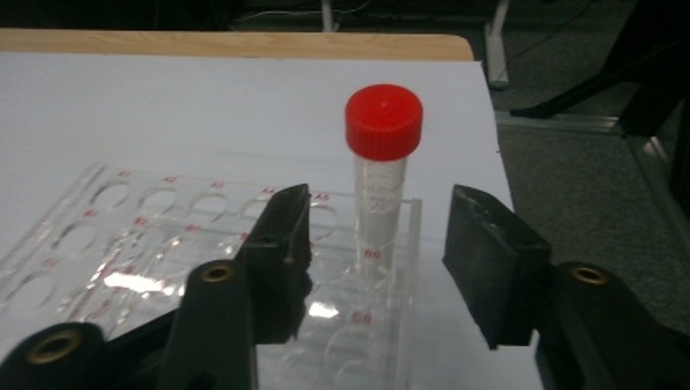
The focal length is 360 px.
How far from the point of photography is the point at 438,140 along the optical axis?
270 mm

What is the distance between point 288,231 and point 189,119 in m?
0.269

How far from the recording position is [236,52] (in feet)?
1.366

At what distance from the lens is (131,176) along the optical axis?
0.165 meters

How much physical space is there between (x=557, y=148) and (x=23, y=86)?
1273 mm

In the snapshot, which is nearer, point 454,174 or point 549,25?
point 454,174

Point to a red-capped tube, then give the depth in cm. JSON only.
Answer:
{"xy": [379, 174], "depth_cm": 10.2}

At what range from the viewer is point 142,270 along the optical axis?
13.4cm

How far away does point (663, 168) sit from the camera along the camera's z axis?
1.030 m

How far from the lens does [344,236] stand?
13.6 cm

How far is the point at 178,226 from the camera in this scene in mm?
145

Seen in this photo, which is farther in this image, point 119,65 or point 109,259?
point 119,65

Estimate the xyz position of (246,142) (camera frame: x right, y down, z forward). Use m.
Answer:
(-0.078, -0.042, 0.283)

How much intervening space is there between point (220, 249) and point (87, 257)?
5.4 centimetres

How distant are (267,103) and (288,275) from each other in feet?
0.873

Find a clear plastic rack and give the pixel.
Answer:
[104,236]

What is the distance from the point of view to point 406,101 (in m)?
0.094

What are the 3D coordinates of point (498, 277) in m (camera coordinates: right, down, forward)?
(0.033, 0.018, 0.076)

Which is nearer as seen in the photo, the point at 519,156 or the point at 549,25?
the point at 519,156
